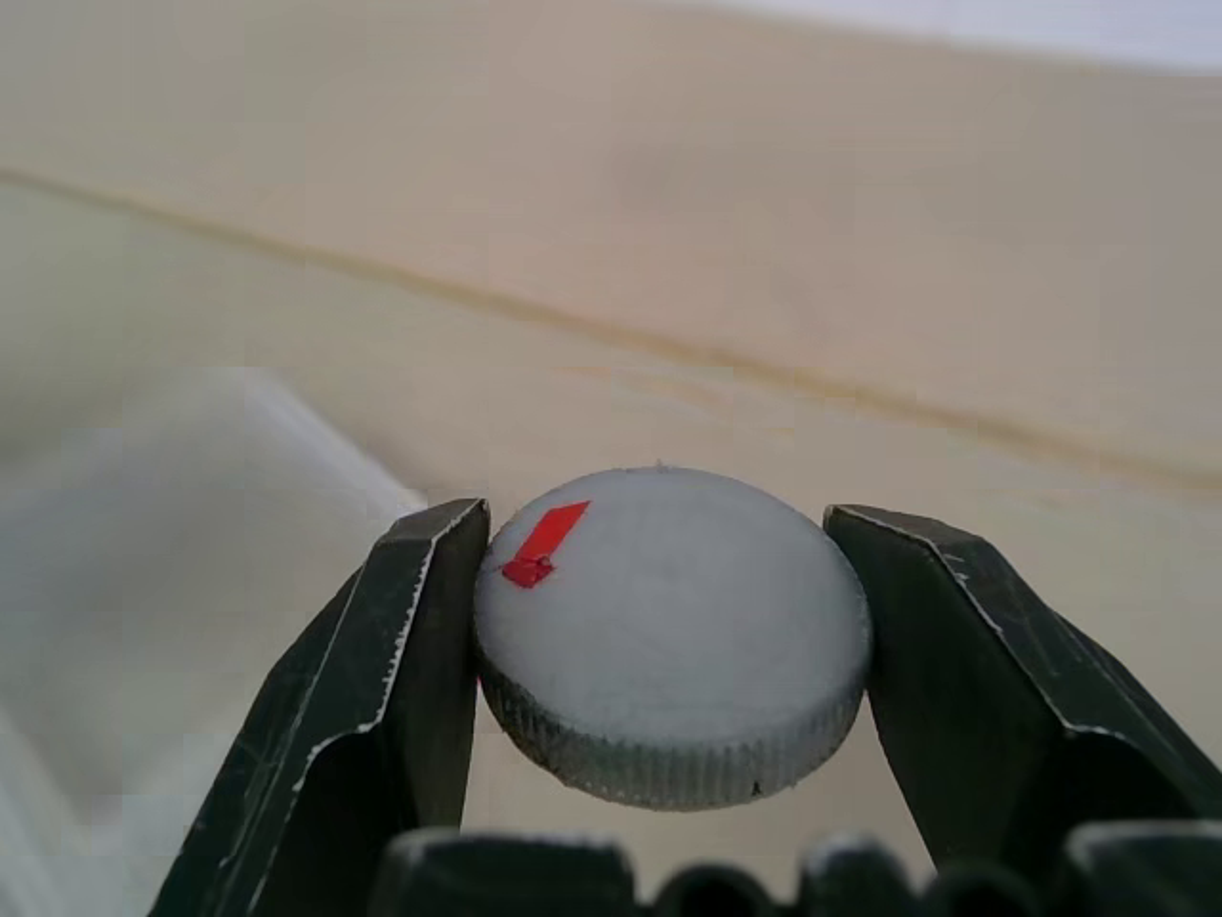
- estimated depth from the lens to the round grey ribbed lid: 7.8 cm
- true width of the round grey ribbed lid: 4.4 cm
